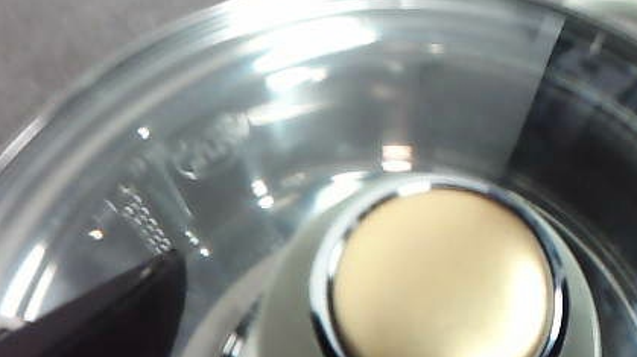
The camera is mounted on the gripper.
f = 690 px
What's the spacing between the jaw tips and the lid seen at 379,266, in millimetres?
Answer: 9 millimetres
